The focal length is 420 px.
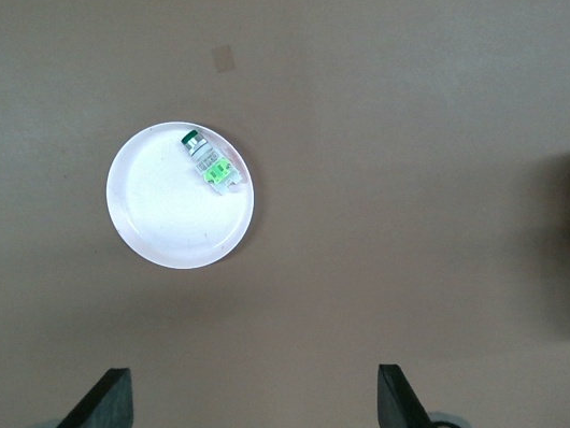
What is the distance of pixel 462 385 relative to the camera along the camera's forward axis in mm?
577

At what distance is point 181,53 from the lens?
510mm

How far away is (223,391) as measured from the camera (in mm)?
585

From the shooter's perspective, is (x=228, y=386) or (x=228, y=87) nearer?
(x=228, y=87)

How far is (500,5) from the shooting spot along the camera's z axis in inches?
19.54

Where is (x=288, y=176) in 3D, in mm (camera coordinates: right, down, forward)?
(5, -47, 534)

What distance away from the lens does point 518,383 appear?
1.887ft

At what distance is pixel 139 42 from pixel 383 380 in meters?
0.50

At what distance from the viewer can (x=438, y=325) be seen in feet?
1.85

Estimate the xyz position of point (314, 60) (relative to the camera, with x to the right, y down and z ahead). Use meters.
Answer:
(0.036, -0.187, 0.509)

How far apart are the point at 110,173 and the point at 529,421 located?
2.182 ft

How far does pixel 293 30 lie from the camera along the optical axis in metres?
0.50

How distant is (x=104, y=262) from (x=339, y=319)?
1.066 ft

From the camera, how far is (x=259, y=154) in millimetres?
529

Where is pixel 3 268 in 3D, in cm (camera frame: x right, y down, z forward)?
(-38.2, 7.4, 55.9)

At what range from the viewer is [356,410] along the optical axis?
1.923ft

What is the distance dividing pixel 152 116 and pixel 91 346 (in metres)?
0.33

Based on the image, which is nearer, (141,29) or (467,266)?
(141,29)

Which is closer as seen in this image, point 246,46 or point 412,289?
point 246,46

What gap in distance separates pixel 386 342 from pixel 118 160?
0.43m

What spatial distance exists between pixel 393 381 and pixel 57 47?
557 millimetres
